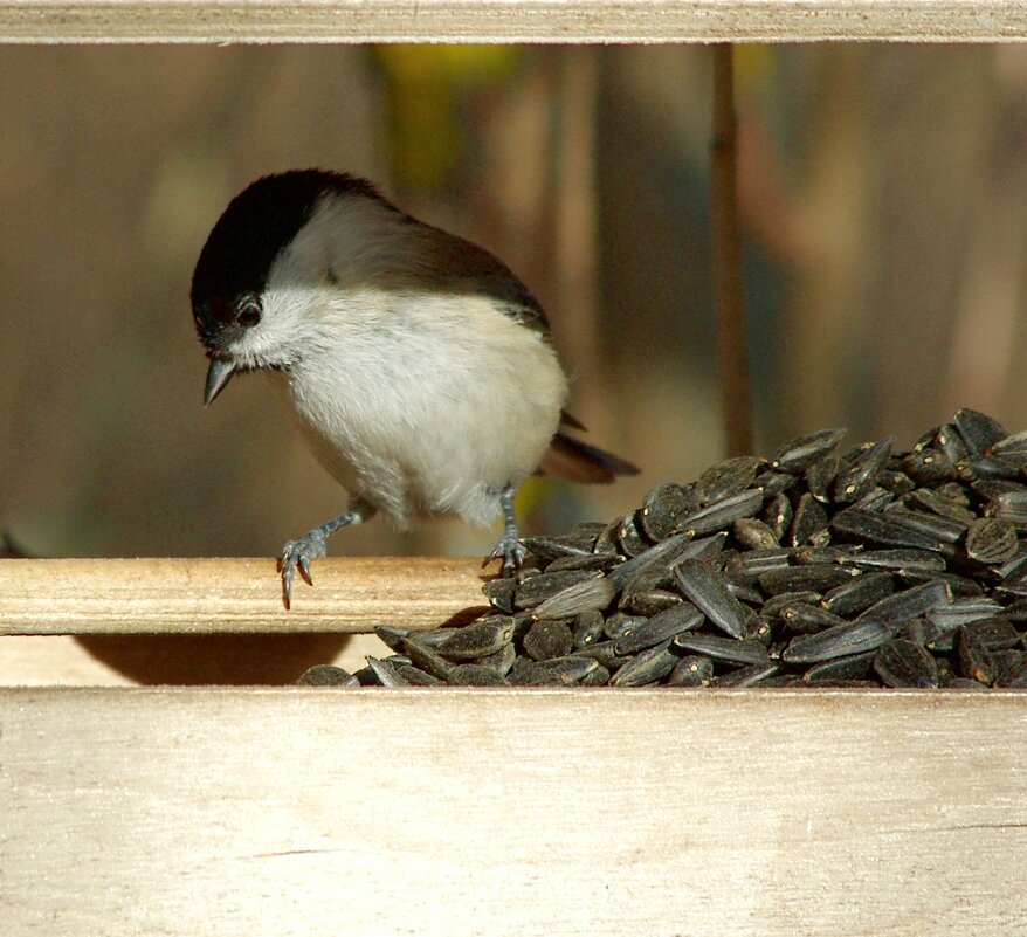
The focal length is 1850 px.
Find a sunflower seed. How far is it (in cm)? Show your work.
Location: (836, 642)
Endpoints: (781, 654), (890, 629)
Span in the image = √((890 − 781)² + (654 − 629)²) = 112 px
Physical span ≈ 1.2 cm
Distance from the camera = focal length × physical span / span in the image = 1850 × 1.2 / 112 = 19.8 cm
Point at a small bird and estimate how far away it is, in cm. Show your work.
Location: (387, 356)
Endpoints: (226, 208), (612, 479)
Span in the image = √((612 − 226)² + (479 − 208)²) = 472 px
Physical span ≈ 6.5 cm
Distance from the camera = focal length × physical span / span in the image = 1850 × 6.5 / 472 = 25.5 cm
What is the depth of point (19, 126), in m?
0.334
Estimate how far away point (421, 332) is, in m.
0.251
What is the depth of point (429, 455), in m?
0.260
